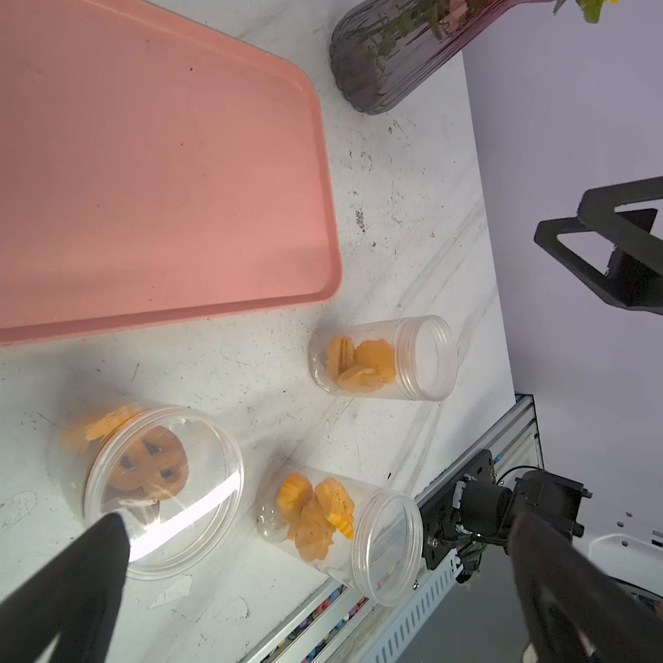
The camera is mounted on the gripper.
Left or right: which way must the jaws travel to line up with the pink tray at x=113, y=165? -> left
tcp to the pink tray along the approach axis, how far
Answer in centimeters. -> 21.9 centimetres
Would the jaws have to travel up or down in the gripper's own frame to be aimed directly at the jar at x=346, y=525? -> down
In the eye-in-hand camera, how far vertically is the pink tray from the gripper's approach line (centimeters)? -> up by 5.8 centimetres
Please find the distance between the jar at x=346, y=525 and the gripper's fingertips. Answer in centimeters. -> 18.3 centimetres
